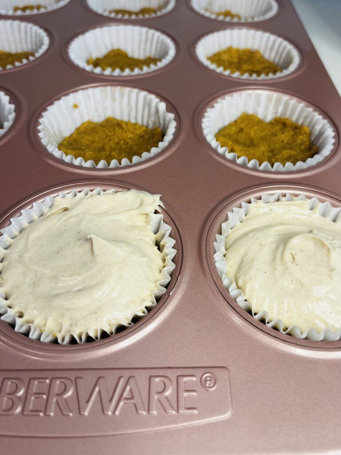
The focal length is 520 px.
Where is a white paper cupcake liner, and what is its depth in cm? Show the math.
Location: (99, 113)
Edge pixels: (39, 124), (172, 114)
Size in pixels = √((172 − 39)² + (124 − 114)²) = 133 px
Physical size ≈ 6.7 cm
Depth = focal length × physical size / size in pixels = 520 × 6.7 / 133 = 26.2 cm
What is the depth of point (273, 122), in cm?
26.7
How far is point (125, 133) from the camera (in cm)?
26.2
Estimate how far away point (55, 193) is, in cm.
21.6
